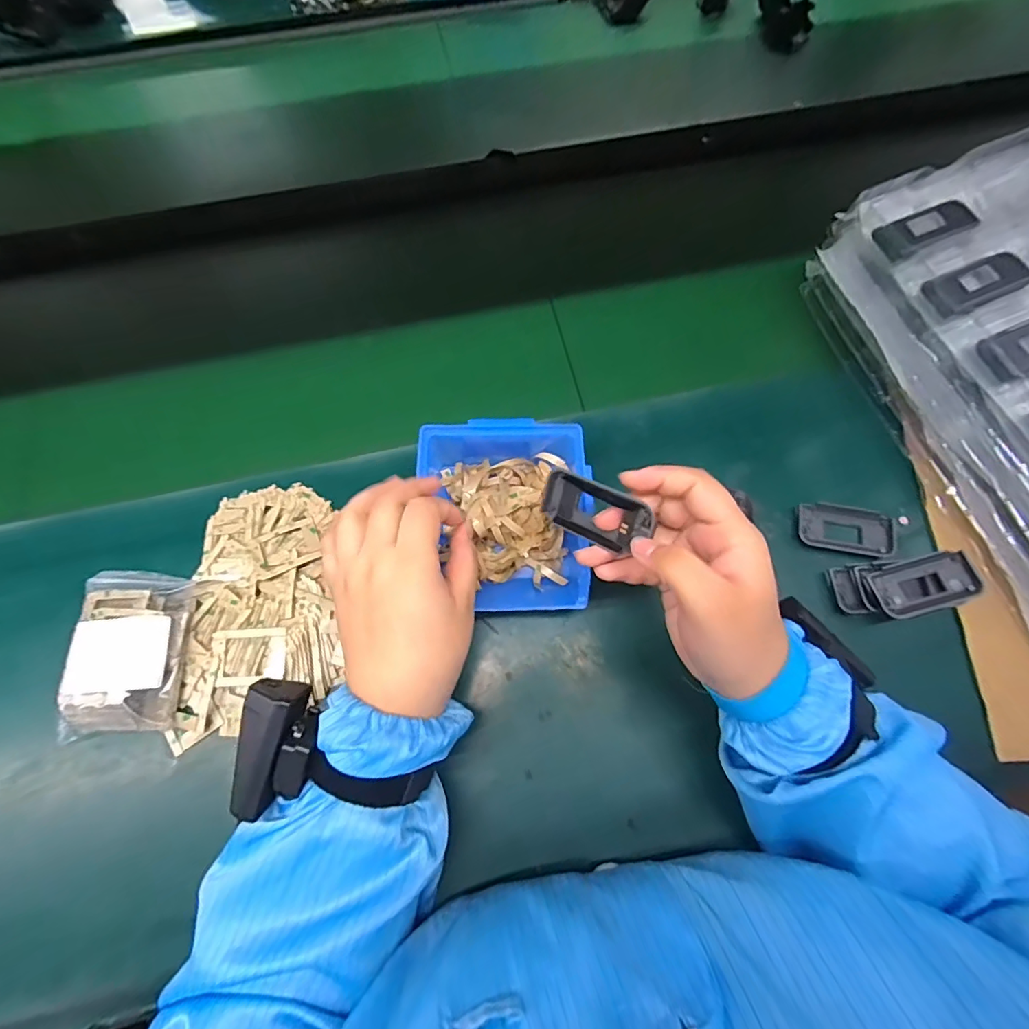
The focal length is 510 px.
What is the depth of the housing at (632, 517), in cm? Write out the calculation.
Edge pixels: (545, 484), (652, 537)
Real span ≈ 7.5 cm
Apparent span = √((652 - 545)² + (537 - 484)²) = 119 px
Depth = focal length × real span / apparent span = 510 × 7.5 / 119 = 32.1 cm
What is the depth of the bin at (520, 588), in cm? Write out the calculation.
Edge pixels: (503, 418), (503, 613)
Real span ≈ 14.9 cm
Apparent span = 613 - 418 = 195 px
Depth = focal length × real span / apparent span = 510 × 14.9 / 195 = 39.0 cm
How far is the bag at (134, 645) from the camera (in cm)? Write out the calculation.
Edge pixels: (125, 571), (125, 731)
Real span ≈ 11.7 cm
Apparent span = 731 - 571 = 160 px
Depth = focal length × real span / apparent span = 510 × 11.7 / 160 = 37.3 cm
